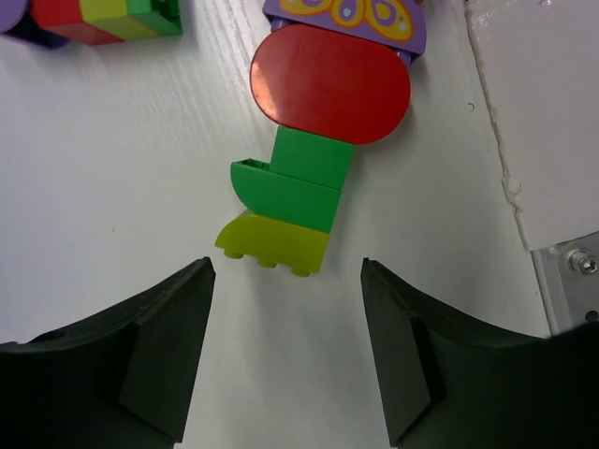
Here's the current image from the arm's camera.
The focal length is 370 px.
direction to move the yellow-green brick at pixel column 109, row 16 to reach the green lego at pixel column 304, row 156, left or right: right
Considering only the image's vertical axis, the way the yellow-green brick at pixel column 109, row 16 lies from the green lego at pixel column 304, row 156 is up.
